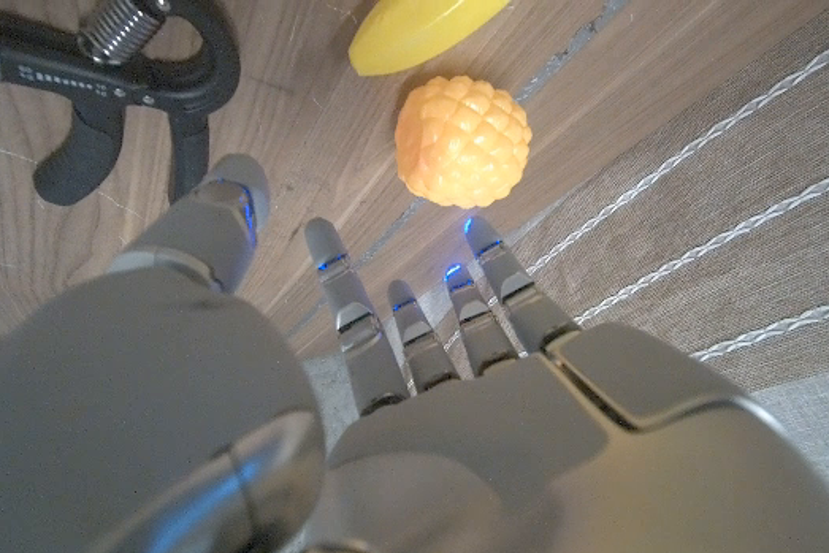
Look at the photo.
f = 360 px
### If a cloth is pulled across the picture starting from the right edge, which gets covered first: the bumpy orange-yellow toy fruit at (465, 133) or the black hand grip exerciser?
The bumpy orange-yellow toy fruit.

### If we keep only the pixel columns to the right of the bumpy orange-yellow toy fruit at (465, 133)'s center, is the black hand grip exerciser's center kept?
No.

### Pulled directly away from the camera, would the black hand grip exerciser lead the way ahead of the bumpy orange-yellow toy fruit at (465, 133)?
No.

